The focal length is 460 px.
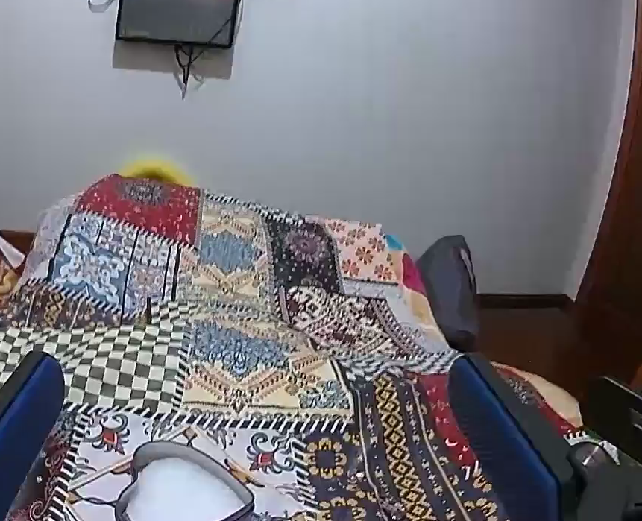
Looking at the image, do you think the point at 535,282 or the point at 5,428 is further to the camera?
the point at 535,282

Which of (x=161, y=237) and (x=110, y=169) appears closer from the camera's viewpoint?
(x=161, y=237)

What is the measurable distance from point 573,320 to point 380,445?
2.15 metres

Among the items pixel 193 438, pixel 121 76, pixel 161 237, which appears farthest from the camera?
pixel 121 76

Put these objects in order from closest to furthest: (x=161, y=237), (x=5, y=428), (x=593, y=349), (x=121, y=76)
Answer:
(x=5, y=428) → (x=161, y=237) → (x=121, y=76) → (x=593, y=349)

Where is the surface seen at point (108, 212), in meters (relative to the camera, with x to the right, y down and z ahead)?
(-0.392, -0.086, 0.782)

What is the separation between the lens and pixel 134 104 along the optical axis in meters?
1.44

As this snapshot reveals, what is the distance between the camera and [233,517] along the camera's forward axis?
28.9 cm

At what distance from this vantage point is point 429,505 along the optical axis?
0.37 metres

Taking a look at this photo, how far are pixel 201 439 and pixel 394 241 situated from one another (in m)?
0.74

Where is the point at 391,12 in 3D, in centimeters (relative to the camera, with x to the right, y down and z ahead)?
(28.8, -91.0, 151.7)

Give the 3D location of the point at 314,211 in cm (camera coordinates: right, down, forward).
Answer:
(-2.5, -18.9, 176.4)

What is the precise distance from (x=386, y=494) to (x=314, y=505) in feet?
0.24

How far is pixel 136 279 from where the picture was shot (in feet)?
2.40

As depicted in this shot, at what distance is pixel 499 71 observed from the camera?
1711 millimetres

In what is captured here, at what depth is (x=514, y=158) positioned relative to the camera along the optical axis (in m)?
1.89

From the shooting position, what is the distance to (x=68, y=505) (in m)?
0.28

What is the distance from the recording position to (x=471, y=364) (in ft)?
0.35

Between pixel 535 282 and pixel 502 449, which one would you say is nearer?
pixel 502 449

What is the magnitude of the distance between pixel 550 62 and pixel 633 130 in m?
0.57

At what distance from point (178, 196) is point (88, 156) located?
31.21 inches

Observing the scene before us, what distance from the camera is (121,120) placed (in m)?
1.45

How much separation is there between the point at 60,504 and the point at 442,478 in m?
0.34
